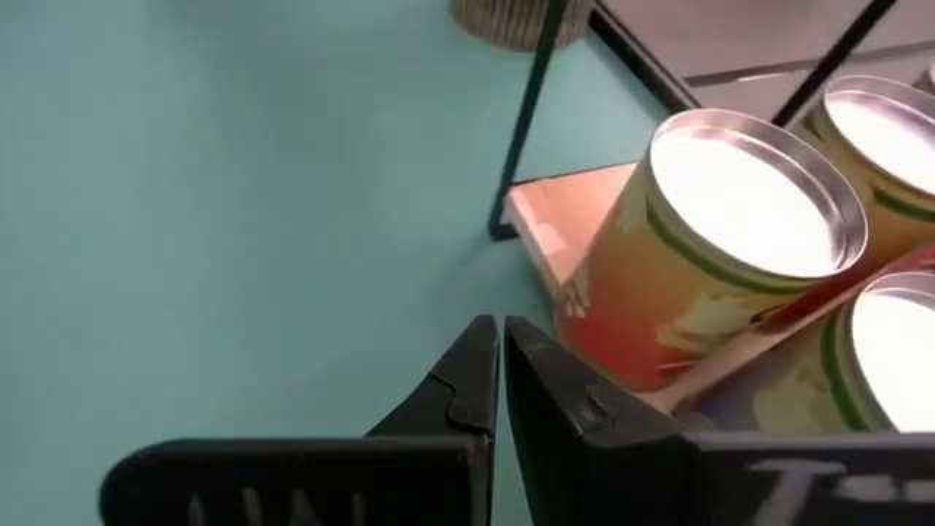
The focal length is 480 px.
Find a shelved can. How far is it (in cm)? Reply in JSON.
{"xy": [735, 225], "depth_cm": 13.9}
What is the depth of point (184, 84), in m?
0.349
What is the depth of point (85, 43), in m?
0.360
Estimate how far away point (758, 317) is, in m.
0.148
